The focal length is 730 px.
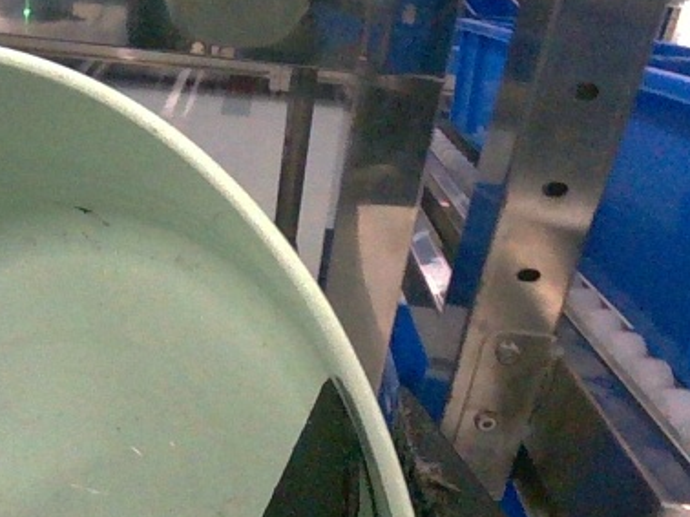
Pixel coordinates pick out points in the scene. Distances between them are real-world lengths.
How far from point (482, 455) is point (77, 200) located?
361mm

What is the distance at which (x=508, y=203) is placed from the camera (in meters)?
0.368

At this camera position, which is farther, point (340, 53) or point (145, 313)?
point (340, 53)

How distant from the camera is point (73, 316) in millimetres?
113

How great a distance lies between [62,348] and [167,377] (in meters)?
0.019

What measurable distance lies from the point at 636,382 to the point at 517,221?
0.444 ft

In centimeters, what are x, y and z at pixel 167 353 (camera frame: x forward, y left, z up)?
(10.9, 2.7, -1.4)

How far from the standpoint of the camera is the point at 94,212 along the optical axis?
0.104 metres

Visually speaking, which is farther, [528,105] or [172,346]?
[528,105]

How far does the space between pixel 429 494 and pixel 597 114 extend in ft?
0.982

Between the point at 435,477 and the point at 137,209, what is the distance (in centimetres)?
5.3

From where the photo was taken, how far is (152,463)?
0.364 ft

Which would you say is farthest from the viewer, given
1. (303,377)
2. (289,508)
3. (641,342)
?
(641,342)

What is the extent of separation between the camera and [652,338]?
1.682ft

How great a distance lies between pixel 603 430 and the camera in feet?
1.283

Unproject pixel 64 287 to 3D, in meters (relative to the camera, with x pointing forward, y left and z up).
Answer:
(0.112, 0.044, -0.005)

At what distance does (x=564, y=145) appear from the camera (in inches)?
13.94

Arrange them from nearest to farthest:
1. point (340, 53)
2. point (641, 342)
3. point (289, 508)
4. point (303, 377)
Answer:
point (289, 508), point (303, 377), point (340, 53), point (641, 342)

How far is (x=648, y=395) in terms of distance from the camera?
1.388 feet

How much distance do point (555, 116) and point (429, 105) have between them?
7.7 centimetres

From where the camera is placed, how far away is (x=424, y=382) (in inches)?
15.90

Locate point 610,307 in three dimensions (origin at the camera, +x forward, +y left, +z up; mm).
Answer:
(535, -188, -35)

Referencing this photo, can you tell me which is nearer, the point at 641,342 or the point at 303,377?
the point at 303,377
